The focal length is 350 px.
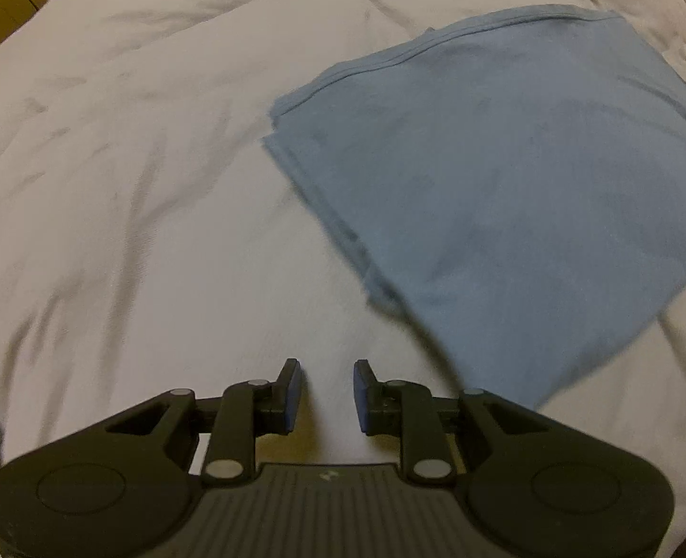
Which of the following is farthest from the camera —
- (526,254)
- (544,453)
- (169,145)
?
(169,145)

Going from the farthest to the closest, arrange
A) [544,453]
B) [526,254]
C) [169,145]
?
[169,145]
[526,254]
[544,453]

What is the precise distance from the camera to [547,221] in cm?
15.2

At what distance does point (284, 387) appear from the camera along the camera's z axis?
0.338ft

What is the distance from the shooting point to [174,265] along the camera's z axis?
0.574 ft

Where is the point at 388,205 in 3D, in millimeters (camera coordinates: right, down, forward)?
(22, -35, 165)

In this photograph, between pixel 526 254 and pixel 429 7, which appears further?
pixel 429 7

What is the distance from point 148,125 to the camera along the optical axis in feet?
0.692

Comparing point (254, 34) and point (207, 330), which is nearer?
point (207, 330)

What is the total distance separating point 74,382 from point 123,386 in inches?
1.81

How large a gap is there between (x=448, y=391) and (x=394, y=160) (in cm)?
11.4

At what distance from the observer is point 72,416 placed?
158 mm

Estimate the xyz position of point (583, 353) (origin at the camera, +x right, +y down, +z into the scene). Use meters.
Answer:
(0.108, 0.033, 0.128)

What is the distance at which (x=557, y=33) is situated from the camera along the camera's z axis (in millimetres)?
192

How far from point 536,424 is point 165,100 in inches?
11.28

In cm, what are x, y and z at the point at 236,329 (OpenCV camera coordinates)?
(-5.0, 2.4, 15.9)

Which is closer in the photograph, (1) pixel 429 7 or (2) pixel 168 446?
(2) pixel 168 446

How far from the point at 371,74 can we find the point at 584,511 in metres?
0.225

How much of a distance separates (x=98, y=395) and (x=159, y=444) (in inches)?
5.75

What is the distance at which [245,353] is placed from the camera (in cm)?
15.5

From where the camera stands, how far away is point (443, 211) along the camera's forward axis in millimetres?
159

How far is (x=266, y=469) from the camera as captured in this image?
0.060 m

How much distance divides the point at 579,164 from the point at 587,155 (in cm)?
1.1
